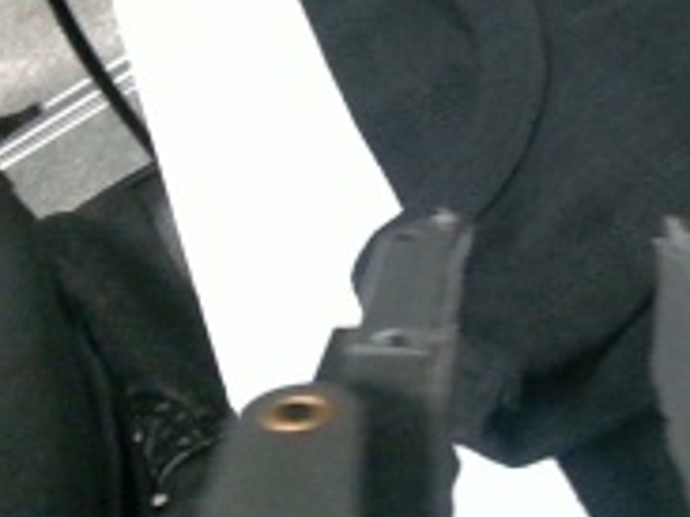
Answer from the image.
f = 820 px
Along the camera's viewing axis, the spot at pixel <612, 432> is 5.2 in out.
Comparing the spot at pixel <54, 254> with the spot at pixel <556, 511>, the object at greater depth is the spot at pixel <54, 254>.
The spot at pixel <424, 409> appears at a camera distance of 2.9 in.
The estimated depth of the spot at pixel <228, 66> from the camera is 9.4 in.
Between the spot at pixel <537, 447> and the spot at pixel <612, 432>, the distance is 0.5 in.
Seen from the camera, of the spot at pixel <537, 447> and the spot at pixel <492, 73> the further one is the spot at pixel <492, 73>.
